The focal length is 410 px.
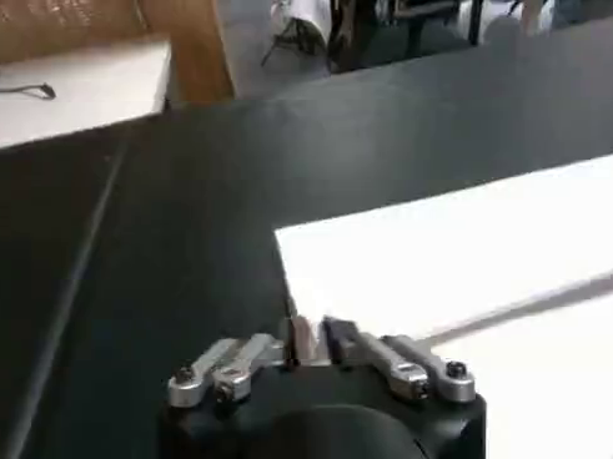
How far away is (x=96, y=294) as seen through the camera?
33.4cm

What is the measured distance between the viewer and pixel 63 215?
1.442ft

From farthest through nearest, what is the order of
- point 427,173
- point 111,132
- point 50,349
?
point 111,132, point 427,173, point 50,349

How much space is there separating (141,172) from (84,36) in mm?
978

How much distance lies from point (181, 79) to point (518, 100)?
0.968m

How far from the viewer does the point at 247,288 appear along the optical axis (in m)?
0.315

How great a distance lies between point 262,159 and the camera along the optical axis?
0.463 metres

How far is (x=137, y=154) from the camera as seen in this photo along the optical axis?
523mm

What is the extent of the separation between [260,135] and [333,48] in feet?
5.328

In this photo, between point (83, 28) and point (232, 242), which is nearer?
point (232, 242)

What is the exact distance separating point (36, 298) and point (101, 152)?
264 mm

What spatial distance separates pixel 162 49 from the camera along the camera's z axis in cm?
98.5

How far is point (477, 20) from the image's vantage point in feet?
7.602

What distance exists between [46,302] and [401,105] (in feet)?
1.416

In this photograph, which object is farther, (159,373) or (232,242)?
(232,242)

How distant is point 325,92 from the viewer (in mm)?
573

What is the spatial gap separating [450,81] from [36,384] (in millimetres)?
540

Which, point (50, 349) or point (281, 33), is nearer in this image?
point (50, 349)

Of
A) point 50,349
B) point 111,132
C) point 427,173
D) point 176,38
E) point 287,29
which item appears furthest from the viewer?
point 287,29

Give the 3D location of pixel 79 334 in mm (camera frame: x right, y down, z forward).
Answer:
(-172, 80, 303)

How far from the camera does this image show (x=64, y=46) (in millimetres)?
1191

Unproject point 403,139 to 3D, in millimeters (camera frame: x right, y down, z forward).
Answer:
(104, -97, 448)

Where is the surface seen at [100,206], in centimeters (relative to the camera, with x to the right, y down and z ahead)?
(-22.6, -2.5, 44.1)
